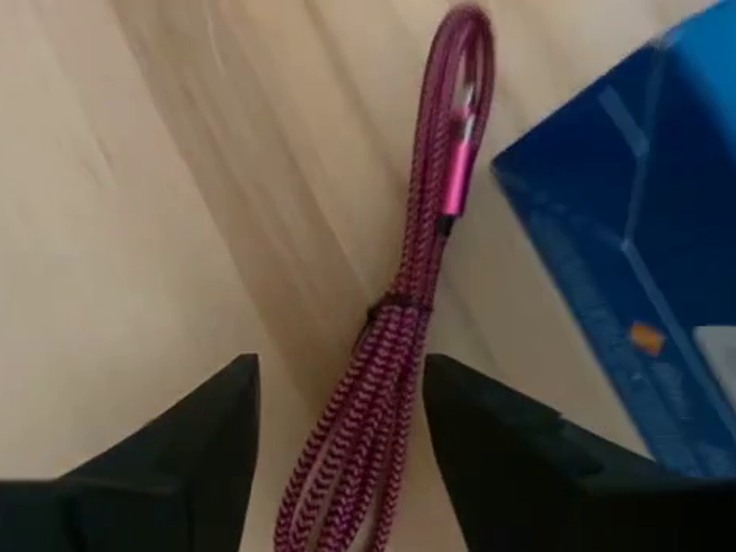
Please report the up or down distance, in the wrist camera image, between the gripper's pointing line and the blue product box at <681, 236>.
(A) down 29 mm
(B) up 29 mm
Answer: B
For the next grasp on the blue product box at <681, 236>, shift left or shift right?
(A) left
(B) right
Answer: B
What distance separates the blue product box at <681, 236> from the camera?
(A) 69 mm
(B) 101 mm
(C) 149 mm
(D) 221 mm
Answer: B
